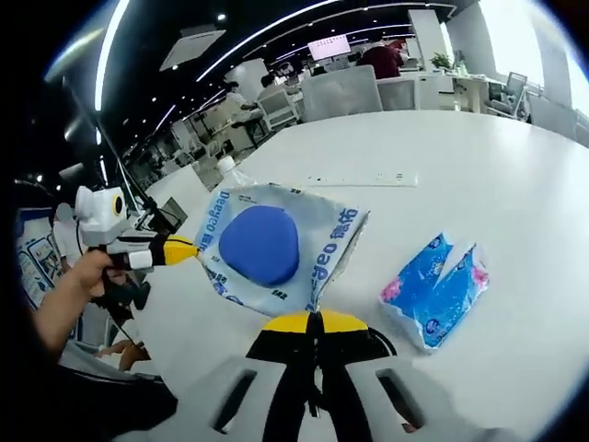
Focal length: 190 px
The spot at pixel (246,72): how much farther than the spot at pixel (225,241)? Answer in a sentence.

Depth difference is 338.4 centimetres.

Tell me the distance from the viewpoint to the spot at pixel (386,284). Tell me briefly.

24.6 centimetres from the camera.

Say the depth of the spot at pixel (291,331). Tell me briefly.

8.4 centimetres or so.

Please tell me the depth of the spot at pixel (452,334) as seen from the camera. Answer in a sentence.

The depth is 16.1 centimetres.

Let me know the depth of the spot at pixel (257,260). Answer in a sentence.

It's about 19.0 centimetres away.

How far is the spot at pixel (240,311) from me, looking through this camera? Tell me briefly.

Estimated at 29.0 centimetres.

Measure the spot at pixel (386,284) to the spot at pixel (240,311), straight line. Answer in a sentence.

It comes to 23.6 centimetres.

